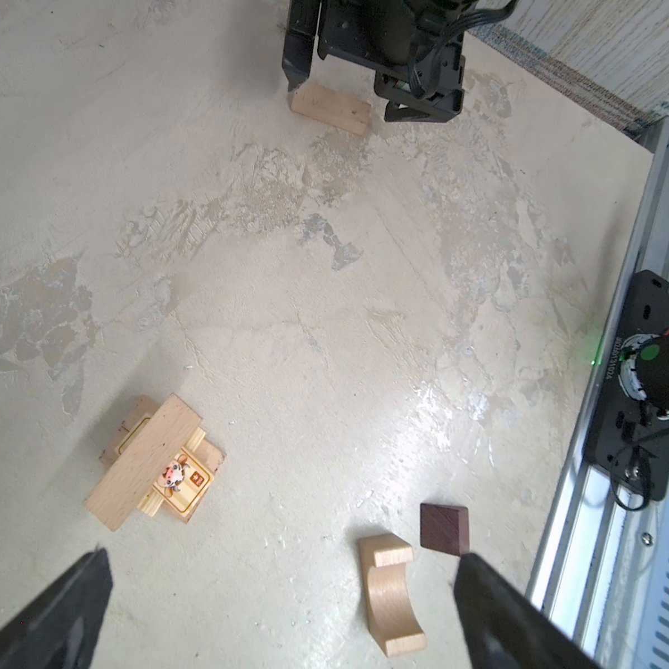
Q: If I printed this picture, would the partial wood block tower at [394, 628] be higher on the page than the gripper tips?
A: No
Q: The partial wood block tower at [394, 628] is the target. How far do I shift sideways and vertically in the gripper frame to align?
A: Right by 78 millimetres, then down by 200 millimetres
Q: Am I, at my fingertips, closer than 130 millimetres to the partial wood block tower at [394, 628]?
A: No
